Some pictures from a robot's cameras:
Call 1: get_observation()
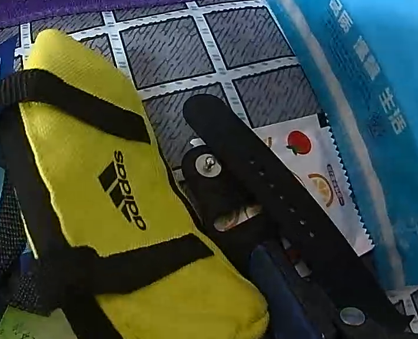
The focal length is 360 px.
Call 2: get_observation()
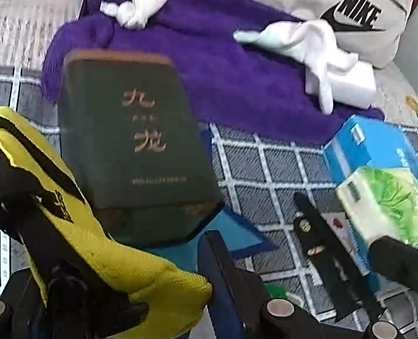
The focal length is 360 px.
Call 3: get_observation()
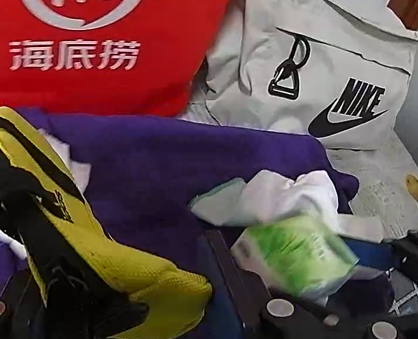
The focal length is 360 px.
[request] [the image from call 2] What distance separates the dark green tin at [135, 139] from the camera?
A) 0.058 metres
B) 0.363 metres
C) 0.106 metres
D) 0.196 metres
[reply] D
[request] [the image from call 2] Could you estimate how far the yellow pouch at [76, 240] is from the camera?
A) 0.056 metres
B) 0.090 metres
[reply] B
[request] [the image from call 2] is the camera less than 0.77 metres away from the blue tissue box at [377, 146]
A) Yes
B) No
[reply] A
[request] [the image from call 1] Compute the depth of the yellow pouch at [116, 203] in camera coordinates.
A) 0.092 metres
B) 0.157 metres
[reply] A
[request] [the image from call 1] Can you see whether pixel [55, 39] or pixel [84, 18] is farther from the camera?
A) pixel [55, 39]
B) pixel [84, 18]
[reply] B
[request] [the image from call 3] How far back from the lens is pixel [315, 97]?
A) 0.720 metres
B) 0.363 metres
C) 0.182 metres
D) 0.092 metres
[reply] B
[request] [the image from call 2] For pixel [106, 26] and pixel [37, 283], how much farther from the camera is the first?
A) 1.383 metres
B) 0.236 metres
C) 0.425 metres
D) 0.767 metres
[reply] B
